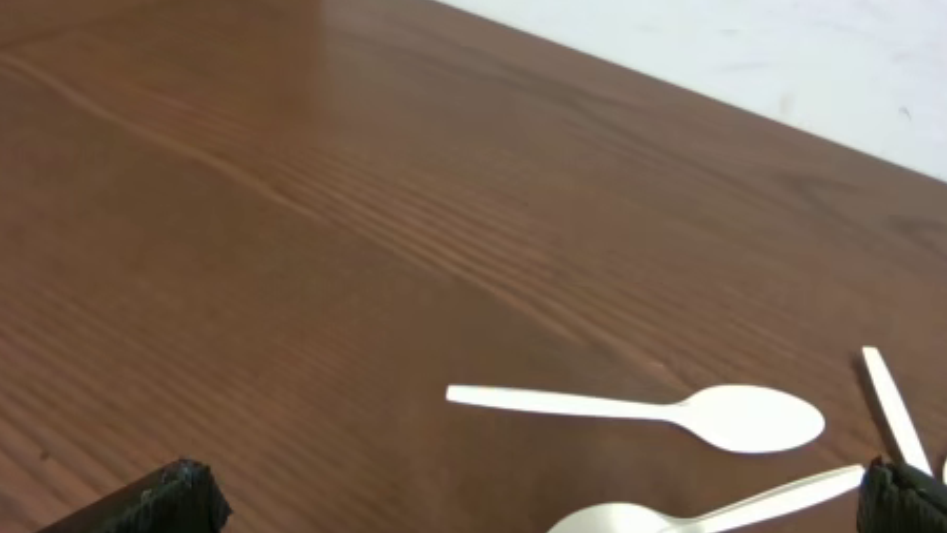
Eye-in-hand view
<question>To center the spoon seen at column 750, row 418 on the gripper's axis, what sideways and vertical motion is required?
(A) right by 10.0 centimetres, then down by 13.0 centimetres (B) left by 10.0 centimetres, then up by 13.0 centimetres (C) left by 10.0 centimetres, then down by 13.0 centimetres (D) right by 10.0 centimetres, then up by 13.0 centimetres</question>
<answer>(A)</answer>
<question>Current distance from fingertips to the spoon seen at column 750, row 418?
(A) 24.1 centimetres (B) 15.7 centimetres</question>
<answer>(A)</answer>
